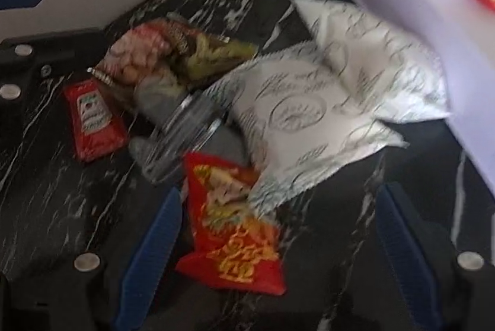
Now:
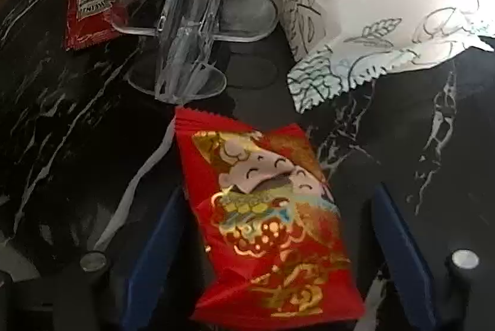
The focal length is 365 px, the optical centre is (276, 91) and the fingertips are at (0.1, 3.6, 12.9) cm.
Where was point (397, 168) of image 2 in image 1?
[335, 240]
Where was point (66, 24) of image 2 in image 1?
[74, 139]
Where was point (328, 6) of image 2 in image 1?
[272, 141]
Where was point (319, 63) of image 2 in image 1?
[269, 185]
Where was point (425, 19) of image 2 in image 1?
[348, 136]
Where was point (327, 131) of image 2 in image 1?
[283, 218]
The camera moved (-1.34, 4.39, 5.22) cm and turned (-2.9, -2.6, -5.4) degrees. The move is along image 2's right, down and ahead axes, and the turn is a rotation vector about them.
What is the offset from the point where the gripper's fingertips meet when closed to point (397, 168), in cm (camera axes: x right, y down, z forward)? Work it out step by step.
Match in image 1: (335, 240)
Lens distortion: noticeable, but triangulation still works here
Corrected for the turn = (335, 240) rotated by (2.9, 2.6, 5.4) degrees = (337, 225)
Disparity in x = 337 - 397 = -60 px
Pixels from centre = 337 - 276 = 61 px
Depth = (focal length * move right - pixels from centre * move ahead) / disparity = (365 * (-1.34) - 61 * 5.22) / (-60) = (-489.1 - 318.42) / (-60) = -807.52 / (-60) = 13.5 cm
Right of the camera ≈ 4.7 cm
Down from the camera ≈ 3.0 cm
Offset = (right, down, depth) - fingertips = (4.7, 3.0, 13.5) - (0.1, 3.6, 12.9) = (4.6, -0.6, 0.6) cm
Between the fingers? maybe
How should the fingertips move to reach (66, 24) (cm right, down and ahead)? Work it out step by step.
Match in image 1: (74, 139)
Lens distortion: too large to triangulate
Depth ≈ 18.0 cm
Right of the camera ≈ -11.9 cm
Down from the camera ≈ -3.8 cm
Offset = (right, down, depth) - fingertips = (-11.9, -3.8, 18.0) - (0.1, 3.6, 12.9) = (-12.0, -7.4, 5.1) cm
Between the fingers? no
